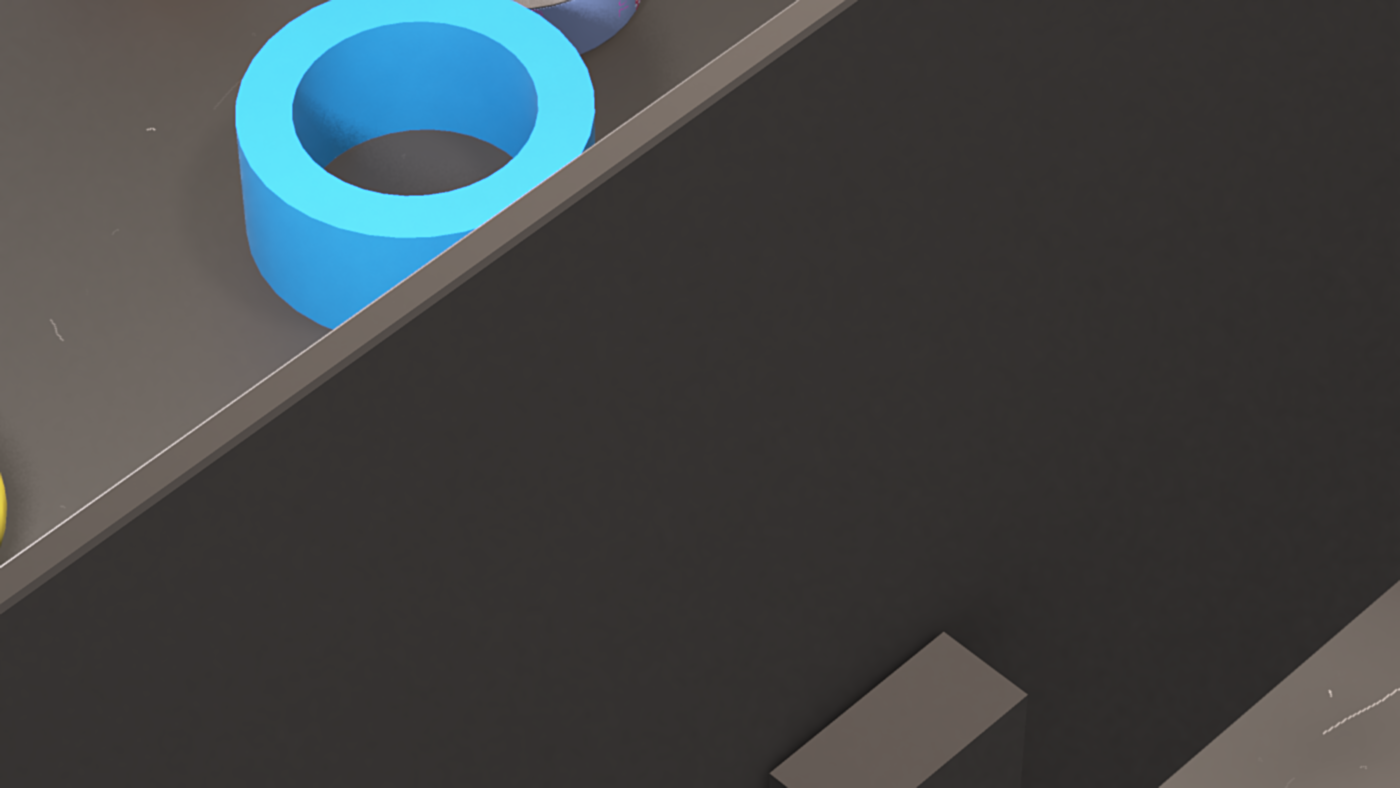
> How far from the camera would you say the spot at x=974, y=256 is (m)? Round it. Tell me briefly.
Estimated at 1.01 m.
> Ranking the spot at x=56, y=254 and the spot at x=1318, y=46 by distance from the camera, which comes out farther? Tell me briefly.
The spot at x=56, y=254.
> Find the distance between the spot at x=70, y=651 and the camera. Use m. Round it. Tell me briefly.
Maybe 0.85 m.
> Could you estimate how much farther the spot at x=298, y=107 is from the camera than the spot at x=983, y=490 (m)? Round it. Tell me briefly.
About 0.47 m further away.
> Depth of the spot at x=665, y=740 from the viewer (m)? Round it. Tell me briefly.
About 1.03 m from the camera.
